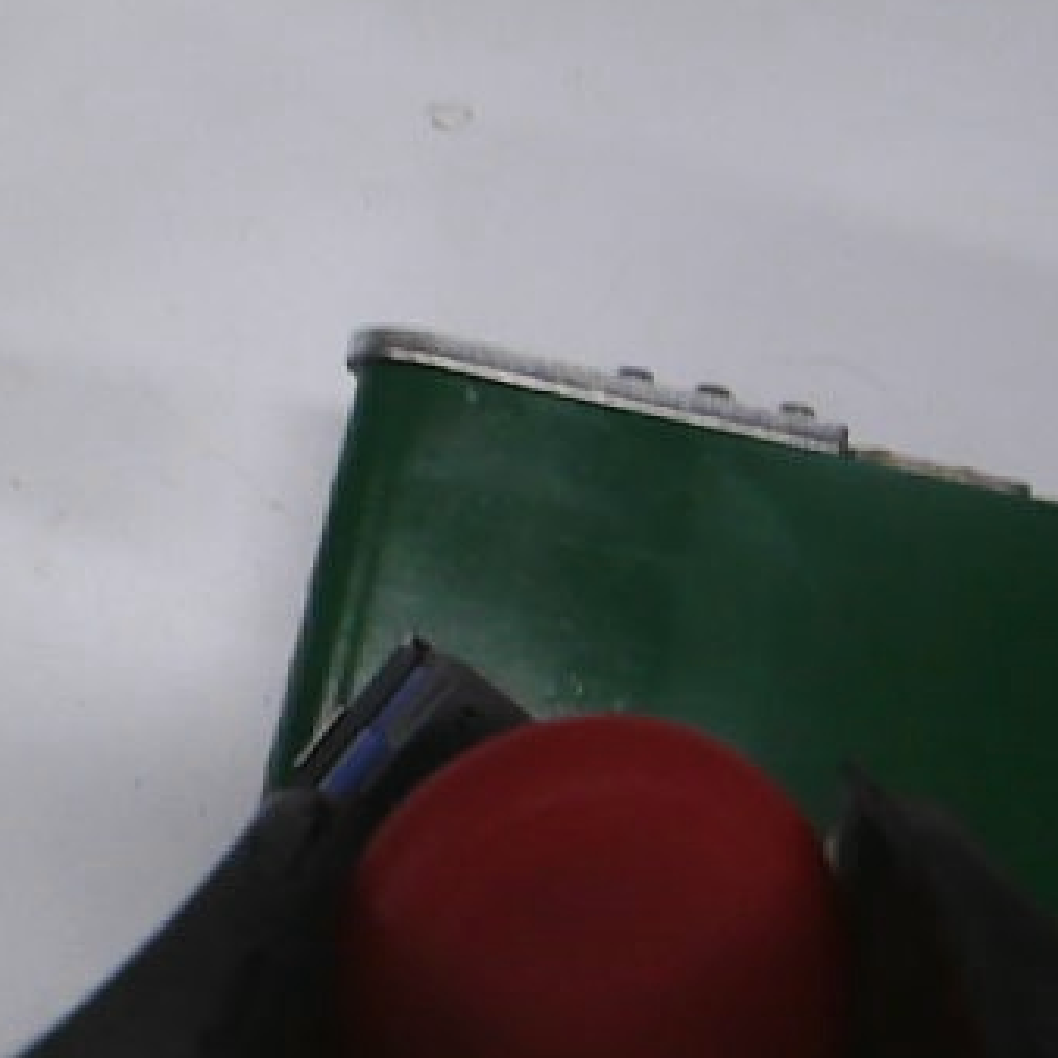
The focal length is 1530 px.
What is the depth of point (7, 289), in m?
0.301
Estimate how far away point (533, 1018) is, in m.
0.106
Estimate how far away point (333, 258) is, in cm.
31.3
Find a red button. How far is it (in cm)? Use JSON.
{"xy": [596, 937], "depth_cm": 10.7}
